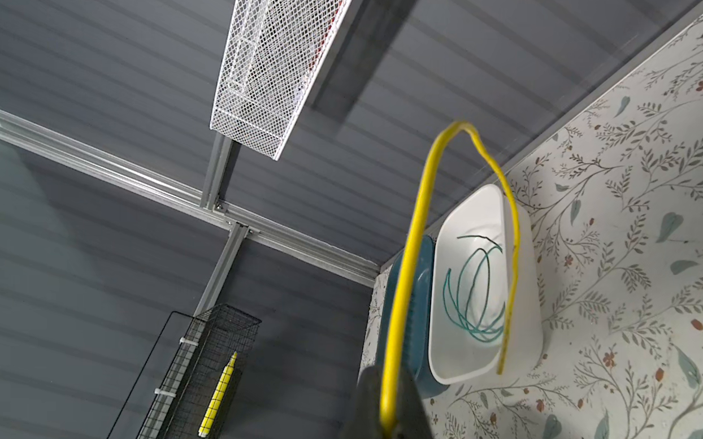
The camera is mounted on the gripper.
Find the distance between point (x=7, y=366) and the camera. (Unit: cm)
around 74.8 centimetres

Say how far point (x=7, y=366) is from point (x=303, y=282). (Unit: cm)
around 54.4 centimetres

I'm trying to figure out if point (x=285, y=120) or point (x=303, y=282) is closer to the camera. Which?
point (x=285, y=120)

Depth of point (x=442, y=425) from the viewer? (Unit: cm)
around 56.9 centimetres

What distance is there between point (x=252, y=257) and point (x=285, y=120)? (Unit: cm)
around 53.9 centimetres

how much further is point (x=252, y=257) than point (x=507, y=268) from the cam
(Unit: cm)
around 54.7 centimetres

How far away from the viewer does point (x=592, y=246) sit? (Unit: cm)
around 41.2 centimetres

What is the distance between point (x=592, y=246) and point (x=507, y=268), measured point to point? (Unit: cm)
around 9.7 centimetres

